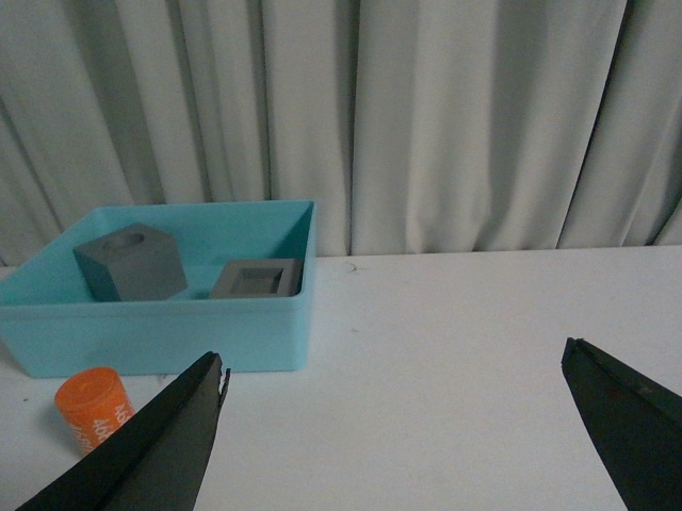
(1) Tell me how far into the scene the spot at column 140, row 238 sits, measured from the camera. Report lengths in millimetres. Number only.
Solution: 558
(2) The spot at column 187, row 384 closer than the spot at column 522, row 192? (Y/N)
Solution: Y
(3) What's the z-distance of the spot at column 303, row 63 from the camera in millimetres? Number only.
Solution: 493
(4) How far from the camera would you say the spot at column 49, row 23 is in millimetres? Number only.
Solution: 468
